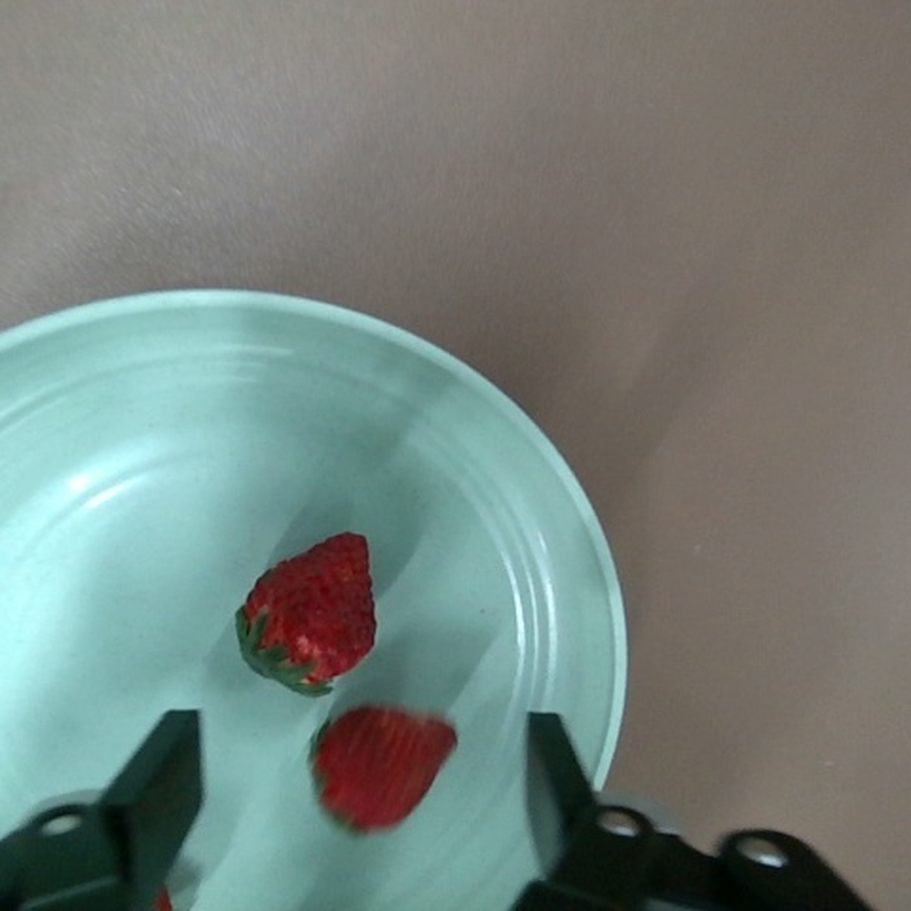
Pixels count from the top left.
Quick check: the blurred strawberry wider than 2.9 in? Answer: No.
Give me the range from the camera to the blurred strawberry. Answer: Approximately 7.3 in.
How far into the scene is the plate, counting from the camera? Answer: The camera is 6.6 in from the plate.
